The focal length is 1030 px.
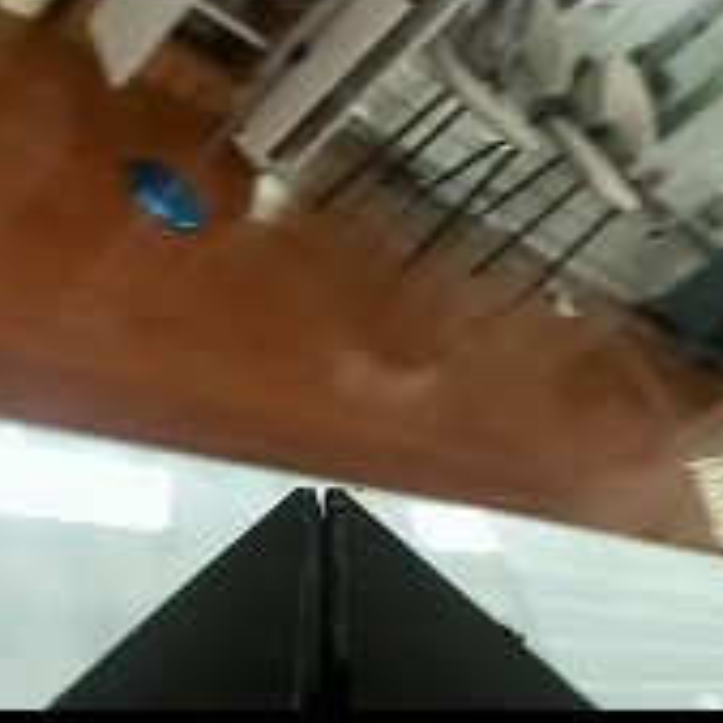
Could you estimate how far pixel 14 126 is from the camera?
88.91 inches

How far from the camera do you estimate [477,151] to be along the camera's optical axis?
3759 mm

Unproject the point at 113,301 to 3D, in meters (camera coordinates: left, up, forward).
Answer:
(0.530, 0.128, 2.185)

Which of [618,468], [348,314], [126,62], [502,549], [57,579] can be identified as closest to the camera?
[57,579]

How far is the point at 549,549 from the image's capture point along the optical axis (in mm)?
1195

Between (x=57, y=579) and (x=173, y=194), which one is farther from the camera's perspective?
(x=173, y=194)

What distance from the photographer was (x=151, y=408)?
82.18 inches

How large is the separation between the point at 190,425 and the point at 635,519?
2176 millimetres

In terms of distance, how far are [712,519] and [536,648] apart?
11.738 ft

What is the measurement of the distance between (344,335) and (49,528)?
227.9 centimetres

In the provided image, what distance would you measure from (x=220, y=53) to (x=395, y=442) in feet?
3.893

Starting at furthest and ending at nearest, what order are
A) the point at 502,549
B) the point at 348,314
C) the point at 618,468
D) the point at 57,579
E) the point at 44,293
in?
1. the point at 618,468
2. the point at 348,314
3. the point at 44,293
4. the point at 502,549
5. the point at 57,579

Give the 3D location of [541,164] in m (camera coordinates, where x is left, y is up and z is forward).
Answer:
(-0.691, 0.759, 3.981)

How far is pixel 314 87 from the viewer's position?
2.736 meters

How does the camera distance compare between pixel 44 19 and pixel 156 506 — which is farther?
pixel 44 19

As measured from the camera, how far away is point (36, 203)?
2.173 meters

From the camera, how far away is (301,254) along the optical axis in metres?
2.993

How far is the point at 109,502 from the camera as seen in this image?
0.711 meters

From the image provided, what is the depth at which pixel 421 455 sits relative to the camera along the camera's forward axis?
287.0cm

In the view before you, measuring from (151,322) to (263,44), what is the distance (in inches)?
37.90

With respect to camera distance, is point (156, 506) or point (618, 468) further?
point (618, 468)

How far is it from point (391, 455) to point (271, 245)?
680 millimetres

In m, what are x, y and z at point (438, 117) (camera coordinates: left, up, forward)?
(-0.260, 0.825, 3.486)
